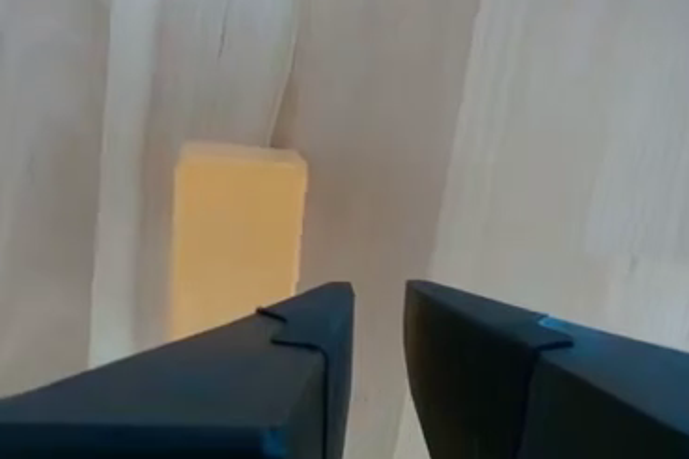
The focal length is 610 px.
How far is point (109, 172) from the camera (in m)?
0.163
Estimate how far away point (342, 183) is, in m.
0.172
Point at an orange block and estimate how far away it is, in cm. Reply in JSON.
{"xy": [238, 181], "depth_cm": 14.8}
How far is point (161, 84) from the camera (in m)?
0.160
